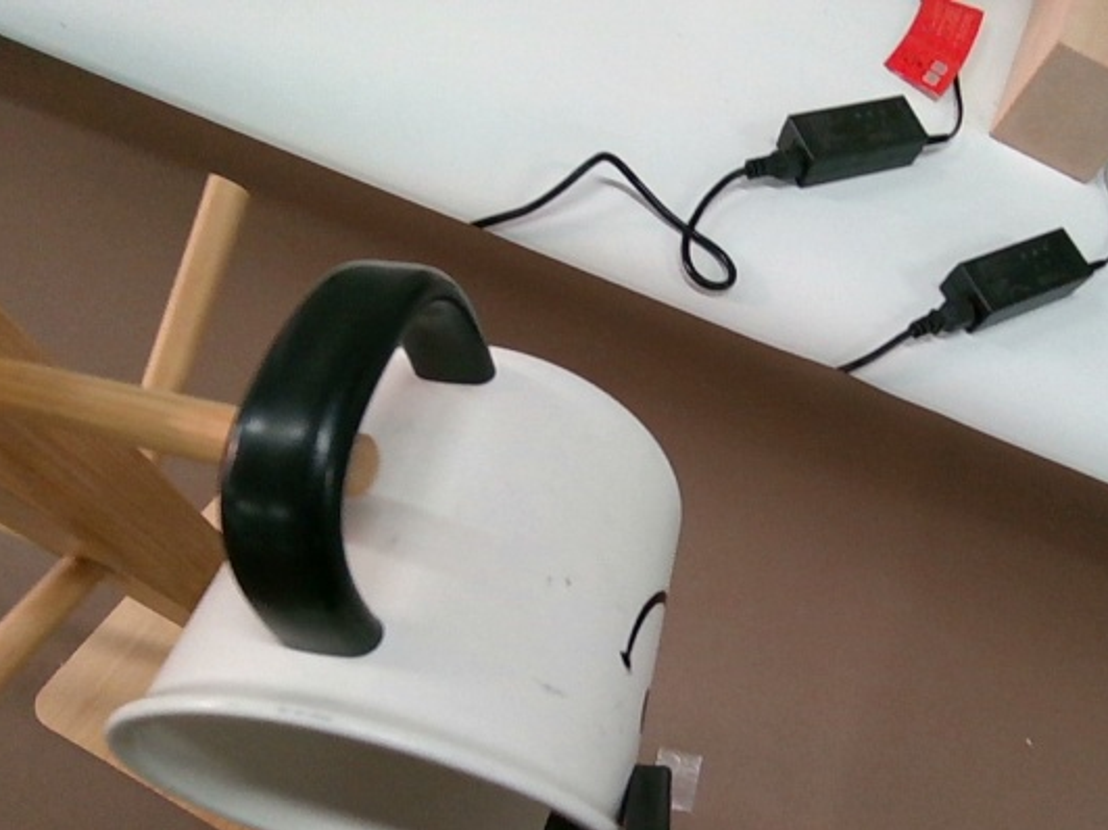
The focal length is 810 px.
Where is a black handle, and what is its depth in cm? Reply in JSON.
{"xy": [307, 478], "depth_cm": 9.9}
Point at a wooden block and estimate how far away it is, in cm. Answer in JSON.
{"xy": [1079, 84], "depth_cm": 61.3}
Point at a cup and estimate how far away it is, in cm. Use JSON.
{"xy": [495, 582], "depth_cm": 14.0}
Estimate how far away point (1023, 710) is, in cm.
48.9
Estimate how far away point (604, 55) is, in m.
0.611
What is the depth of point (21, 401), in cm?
12.5
